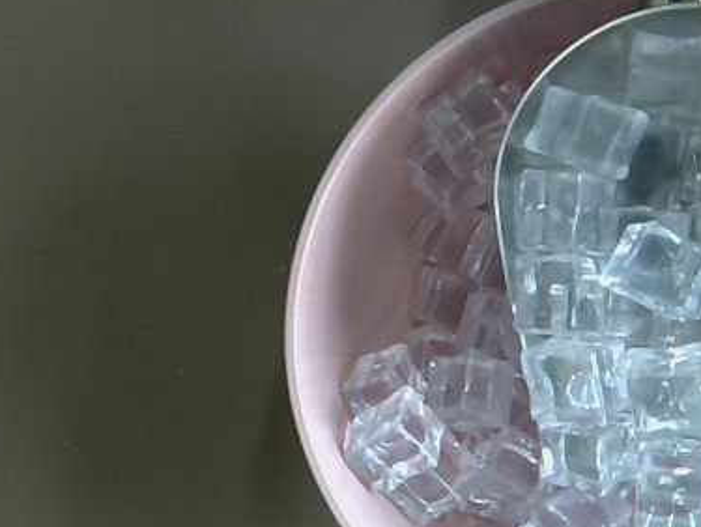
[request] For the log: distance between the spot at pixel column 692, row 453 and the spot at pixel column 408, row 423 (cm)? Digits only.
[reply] 8.4
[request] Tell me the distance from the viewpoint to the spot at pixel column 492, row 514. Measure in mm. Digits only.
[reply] 296
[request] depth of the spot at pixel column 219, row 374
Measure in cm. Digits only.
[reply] 34.0
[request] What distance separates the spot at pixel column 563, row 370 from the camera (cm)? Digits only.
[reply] 25.4
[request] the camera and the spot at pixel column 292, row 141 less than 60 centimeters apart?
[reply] yes
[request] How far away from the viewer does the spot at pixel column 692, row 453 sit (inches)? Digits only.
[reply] 9.8
